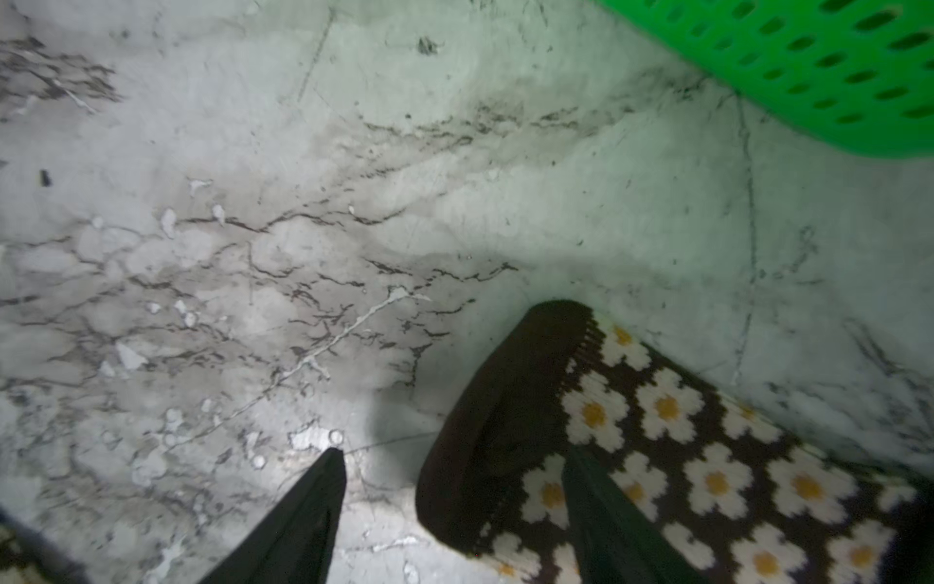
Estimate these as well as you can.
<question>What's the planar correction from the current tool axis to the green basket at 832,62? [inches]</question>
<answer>3.6 to the right, 3.8 up</answer>
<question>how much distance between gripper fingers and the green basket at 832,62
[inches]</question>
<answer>5.4</answer>
